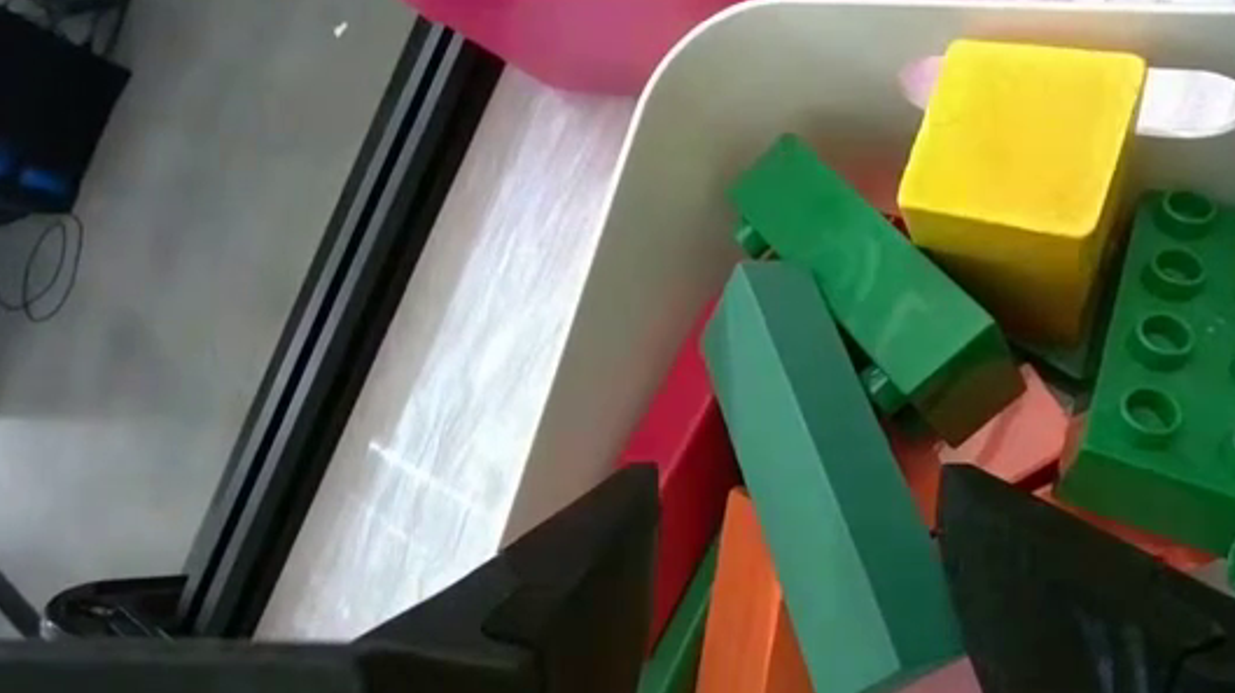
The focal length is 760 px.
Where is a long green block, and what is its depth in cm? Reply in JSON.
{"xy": [836, 514], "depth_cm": 11.3}
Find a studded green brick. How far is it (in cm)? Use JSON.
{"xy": [1189, 449], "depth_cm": 11.7}
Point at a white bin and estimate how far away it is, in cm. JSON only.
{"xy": [785, 66], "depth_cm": 14.6}
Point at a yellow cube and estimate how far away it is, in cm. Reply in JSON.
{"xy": [1009, 194], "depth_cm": 11.4}
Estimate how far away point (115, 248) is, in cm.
198.5
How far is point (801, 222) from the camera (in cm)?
14.8
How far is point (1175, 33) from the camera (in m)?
0.11
